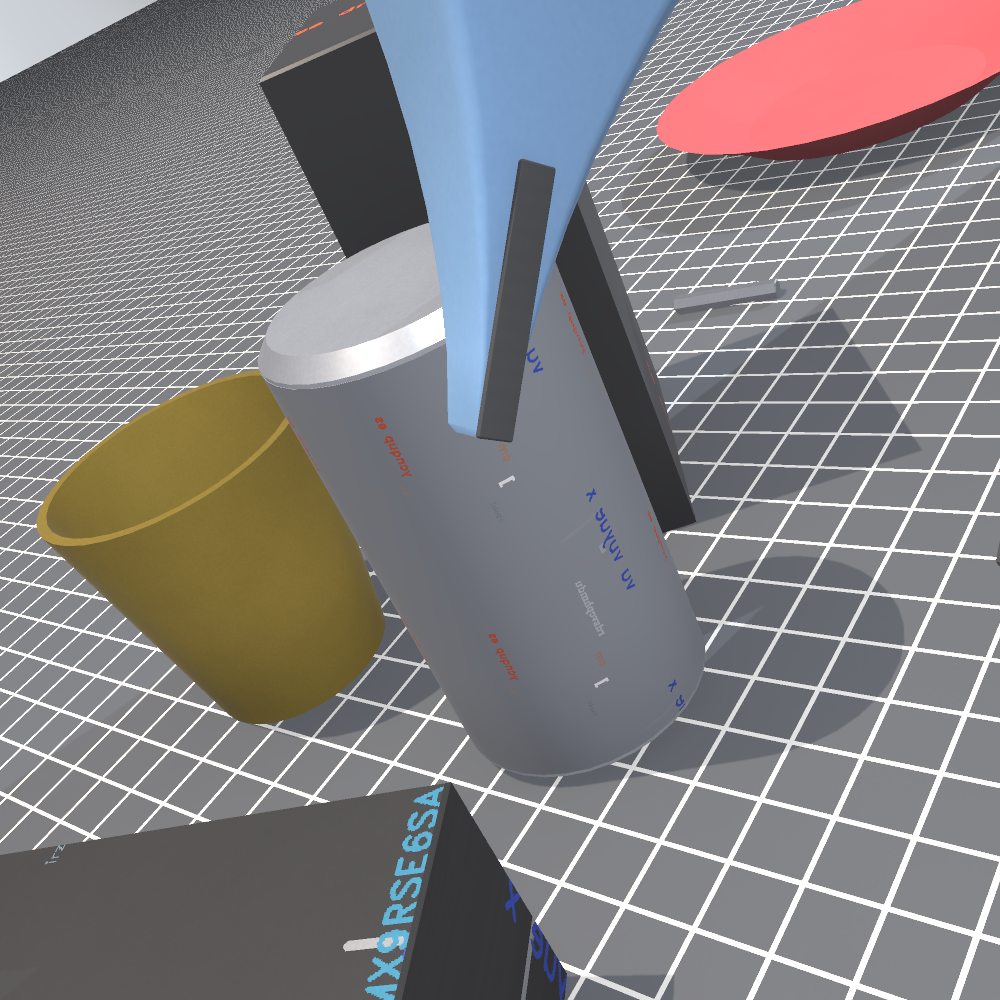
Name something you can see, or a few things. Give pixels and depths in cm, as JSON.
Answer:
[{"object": "cup", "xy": [226, 554], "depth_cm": 29.6}]

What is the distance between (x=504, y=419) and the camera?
4.63 inches

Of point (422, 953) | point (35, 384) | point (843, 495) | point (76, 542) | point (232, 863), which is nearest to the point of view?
point (422, 953)

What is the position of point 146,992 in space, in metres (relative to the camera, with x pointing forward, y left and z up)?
(0.186, 0.058, -0.081)

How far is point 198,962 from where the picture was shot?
0.187 meters

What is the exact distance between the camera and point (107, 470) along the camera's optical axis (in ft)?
1.136

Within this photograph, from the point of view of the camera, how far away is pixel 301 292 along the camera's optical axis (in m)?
0.252

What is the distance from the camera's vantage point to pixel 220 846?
0.682 ft

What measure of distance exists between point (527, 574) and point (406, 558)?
0.026 metres

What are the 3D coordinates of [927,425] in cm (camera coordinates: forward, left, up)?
(33.1, -12.5, 2.2)

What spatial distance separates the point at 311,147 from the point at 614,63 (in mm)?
173

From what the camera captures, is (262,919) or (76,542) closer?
(262,919)

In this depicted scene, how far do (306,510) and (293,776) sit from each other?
0.243 feet

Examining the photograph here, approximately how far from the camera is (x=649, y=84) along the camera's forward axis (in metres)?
0.745

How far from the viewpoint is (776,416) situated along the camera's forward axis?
366 millimetres

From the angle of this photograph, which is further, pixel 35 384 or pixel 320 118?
pixel 35 384

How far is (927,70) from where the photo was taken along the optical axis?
1.821ft

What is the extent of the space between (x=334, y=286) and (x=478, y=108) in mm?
139
